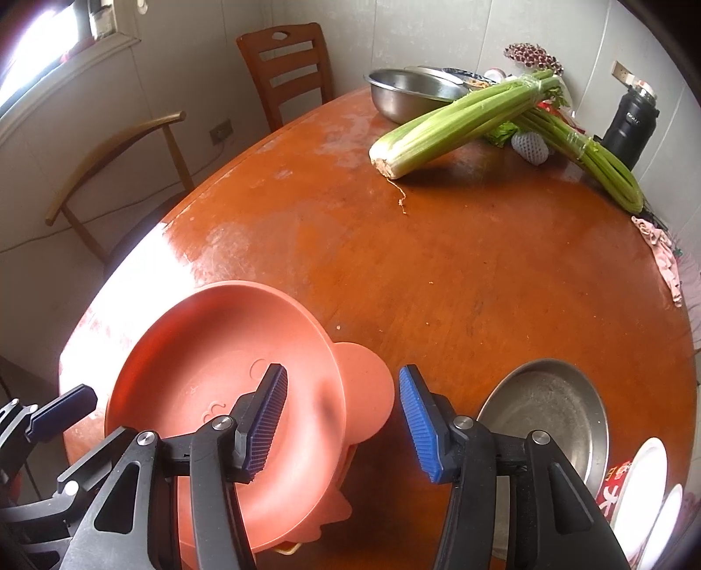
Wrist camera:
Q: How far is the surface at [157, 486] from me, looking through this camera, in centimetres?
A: Approximately 4.5 centimetres.
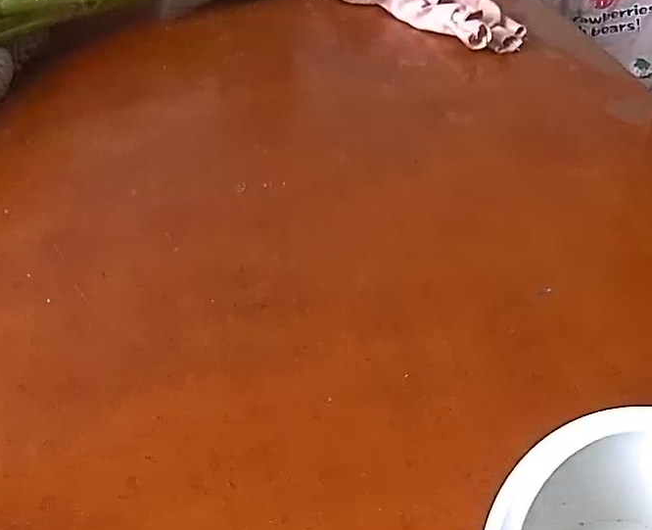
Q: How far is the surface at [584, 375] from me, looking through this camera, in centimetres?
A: Approximately 22.3 centimetres.
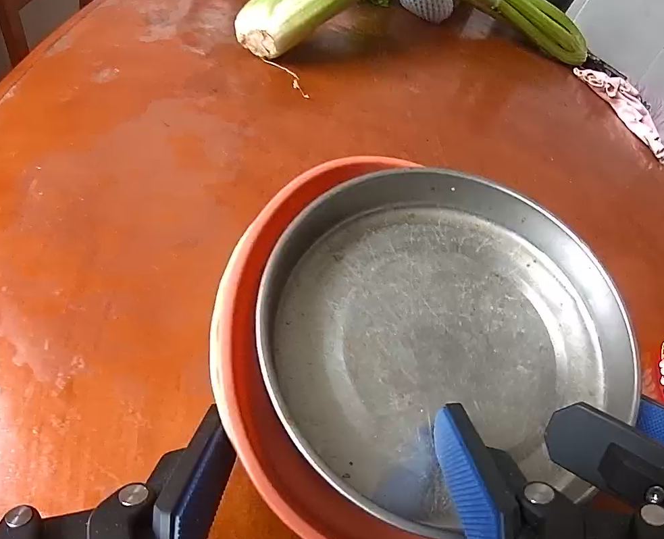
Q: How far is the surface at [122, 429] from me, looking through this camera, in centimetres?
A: Approximately 11.8 centimetres.
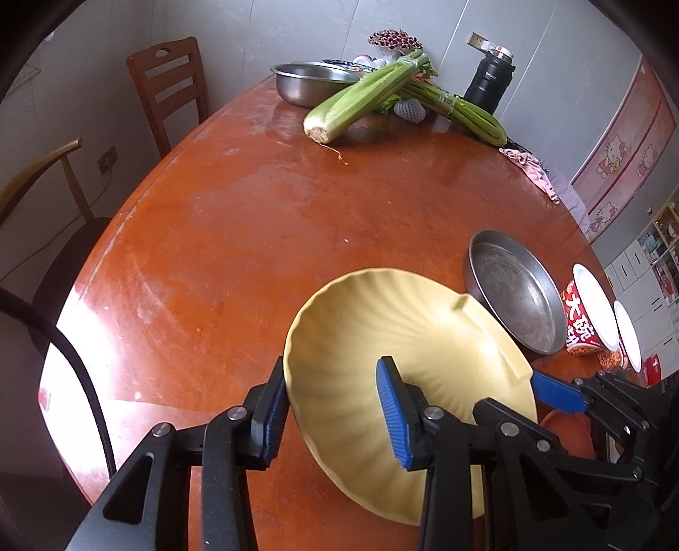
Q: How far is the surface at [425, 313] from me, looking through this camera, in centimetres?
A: Approximately 16.0 centimetres.
